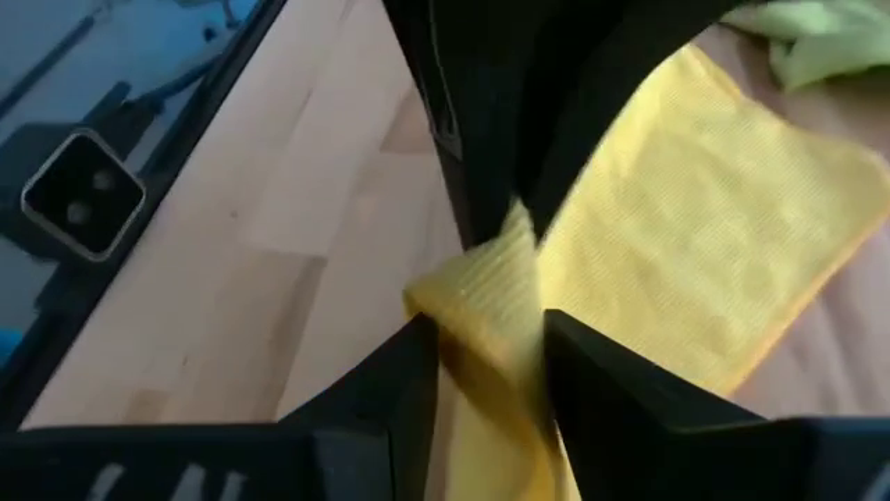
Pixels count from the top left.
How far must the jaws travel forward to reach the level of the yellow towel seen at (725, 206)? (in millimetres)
88 millimetres along the approach axis.

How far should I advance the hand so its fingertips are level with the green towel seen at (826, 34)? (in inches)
8.3 inches or so.

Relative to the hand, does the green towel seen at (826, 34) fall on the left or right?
I'm going with right.

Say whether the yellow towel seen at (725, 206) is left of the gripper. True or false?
false

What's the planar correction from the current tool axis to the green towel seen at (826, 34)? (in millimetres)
Shift 219 millimetres to the right and 85 millimetres up.

